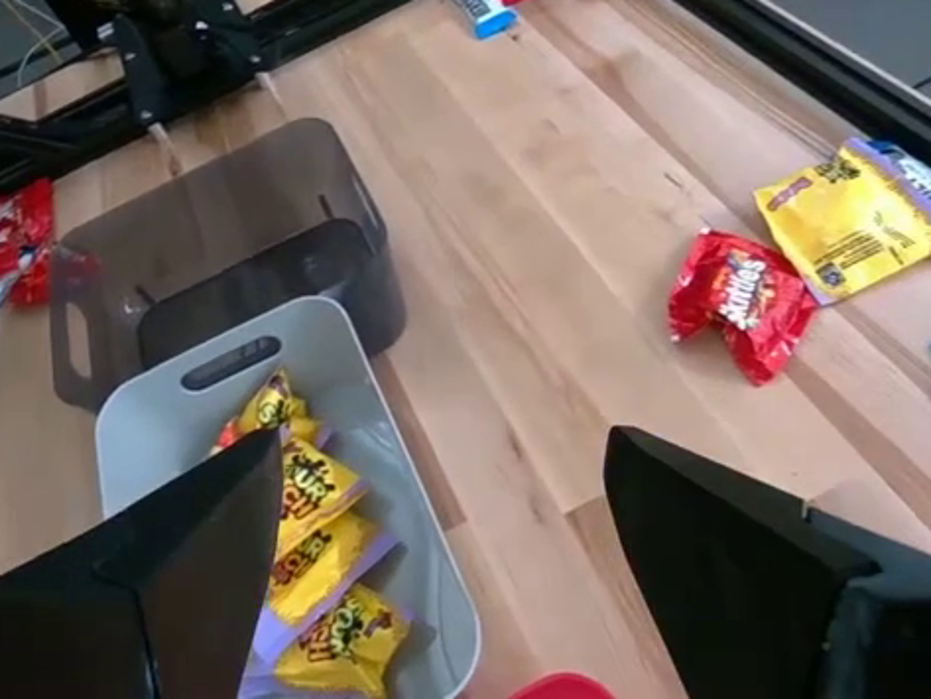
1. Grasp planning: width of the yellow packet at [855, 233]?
75 mm or so.
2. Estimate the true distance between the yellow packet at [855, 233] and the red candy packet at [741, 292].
They're about 71 mm apart.
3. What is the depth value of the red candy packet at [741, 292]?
334 mm, roughly.
